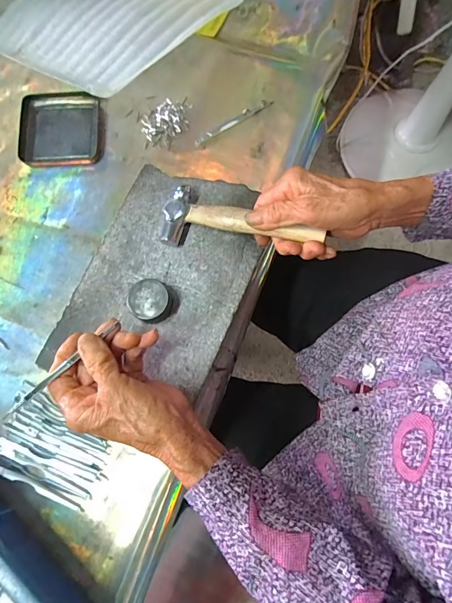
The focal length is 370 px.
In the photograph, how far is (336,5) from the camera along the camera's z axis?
0.54m

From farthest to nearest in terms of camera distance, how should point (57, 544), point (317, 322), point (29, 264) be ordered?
point (317, 322), point (29, 264), point (57, 544)

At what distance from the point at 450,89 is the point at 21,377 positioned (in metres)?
1.02

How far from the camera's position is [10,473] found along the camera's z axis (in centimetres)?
37.8

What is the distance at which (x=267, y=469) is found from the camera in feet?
1.35

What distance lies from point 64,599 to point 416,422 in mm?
318

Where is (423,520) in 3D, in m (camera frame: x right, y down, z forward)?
(0.117, 0.130, 0.223)

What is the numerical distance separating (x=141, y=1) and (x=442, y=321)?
22.32 inches

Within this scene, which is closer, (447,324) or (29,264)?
(447,324)

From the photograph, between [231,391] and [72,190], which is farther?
[231,391]

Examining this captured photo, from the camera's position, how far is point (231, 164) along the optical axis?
0.46 meters

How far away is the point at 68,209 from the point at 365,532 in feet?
1.54

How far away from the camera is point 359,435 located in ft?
1.00

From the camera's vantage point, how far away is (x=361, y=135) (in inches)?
42.07

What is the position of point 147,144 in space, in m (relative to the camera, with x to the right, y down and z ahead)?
(-0.101, -0.200, 0.478)

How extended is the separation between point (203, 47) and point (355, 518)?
0.59m

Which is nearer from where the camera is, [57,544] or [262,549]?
[262,549]

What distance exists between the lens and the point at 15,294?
1.408 ft

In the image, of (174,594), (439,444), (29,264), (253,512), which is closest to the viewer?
(439,444)

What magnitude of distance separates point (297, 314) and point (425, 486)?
0.31 metres

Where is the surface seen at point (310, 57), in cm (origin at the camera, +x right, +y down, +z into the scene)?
(11.3, -32.7, 50.2)

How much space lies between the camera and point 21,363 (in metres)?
0.41

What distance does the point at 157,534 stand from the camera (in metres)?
0.37
